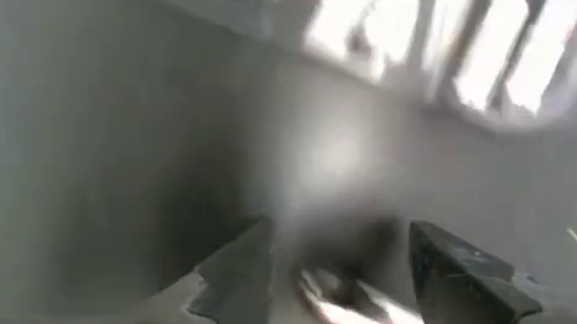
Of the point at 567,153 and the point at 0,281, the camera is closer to the point at 0,281.
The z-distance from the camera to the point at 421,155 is 12.4 cm.
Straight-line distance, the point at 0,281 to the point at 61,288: 1.5 cm.
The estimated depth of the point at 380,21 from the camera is 12.1 cm.
